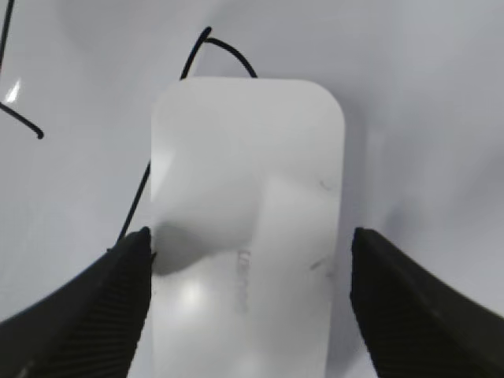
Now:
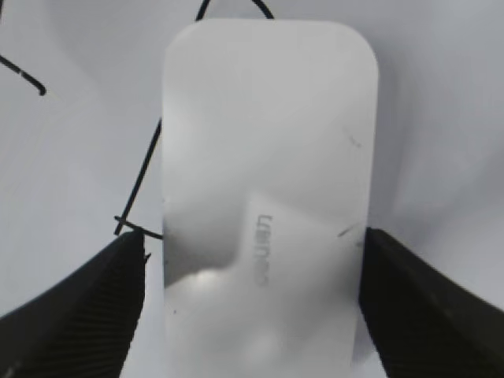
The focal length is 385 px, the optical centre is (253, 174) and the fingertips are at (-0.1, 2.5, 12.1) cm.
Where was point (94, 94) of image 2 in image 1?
[88, 137]
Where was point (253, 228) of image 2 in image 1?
[234, 262]
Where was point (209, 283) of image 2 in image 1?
[193, 310]
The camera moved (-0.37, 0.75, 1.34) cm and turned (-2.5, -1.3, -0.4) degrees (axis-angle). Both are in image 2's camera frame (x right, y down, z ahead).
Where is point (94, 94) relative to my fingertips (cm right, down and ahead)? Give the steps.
Same point in image 1: (88, 137)
Lens distortion: small
With the camera's turn undone = (88, 137) rotated by (2.5, 1.3, 0.4) degrees = (98, 119)
Shift in y = 119 − 94 = 25 px
Pixels from centre = 119 − 174 = -55 px
Depth = (focal length × move down − pixels from centre × move ahead) / shift = (385 × 0.75 − (-55) × 1.34) / 25 = (288.75 − (-73.7)) / 25 = 362.45 / 25 = 14.5 cm
Right of the camera = (x − centre x) × depth / focal length = (94 − 253) × 14.5 / 385 = -6.0 cm
Down from the camera = (y − centre y) × depth / focal length = (94 − 174) × 14.5 / 385 = -3.0 cm
Offset = (right, down, depth) − fingertips = (-6.0, -3.0, 14.5) − (-0.1, 2.5, 12.1) = (-5.9, -5.5, 2.4) cm
Between the fingers? no
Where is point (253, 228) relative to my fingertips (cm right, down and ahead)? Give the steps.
Same point in image 1: (234, 262)
Lens distortion: small
With the camera's turn undone = (234, 262) rotated by (2.5, 1.3, 0.4) degrees = (242, 244)
Shift in y = 244 − 228 = 16 px
Pixels from centre = 244 − 174 = 70 px
Depth = (focal length × move down − pixels from centre × move ahead) / shift = (385 × 0.75 − 70 × 1.34) / 16 = (288.75 − 93.8) / 16 = 194.95 / 16 = 12.2 cm
Right of the camera = (x − centre x) × depth / focal length = (253 − 253) × 12.2 / 385 = 0.0 cm
Down from the camera = (y − centre y) × depth / focal length = (228 − 174) × 12.2 / 385 = 1.7 cm
Offset = (right, down, depth) − fingertips = (0.0, 1.7, 12.2) − (-0.1, 2.5, 12.1) = (0.1, -0.8, 0.1) cm
Between the fingers? yes
